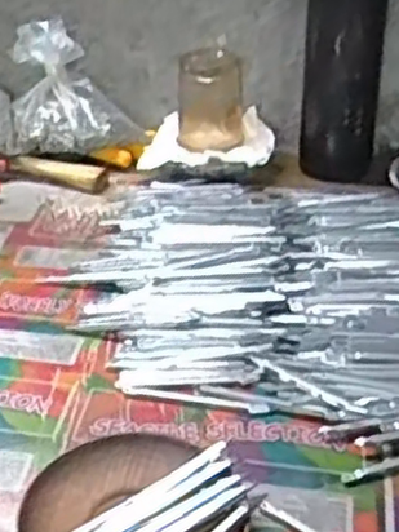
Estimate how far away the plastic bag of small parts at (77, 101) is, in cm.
84.9
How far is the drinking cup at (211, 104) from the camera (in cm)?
83.8
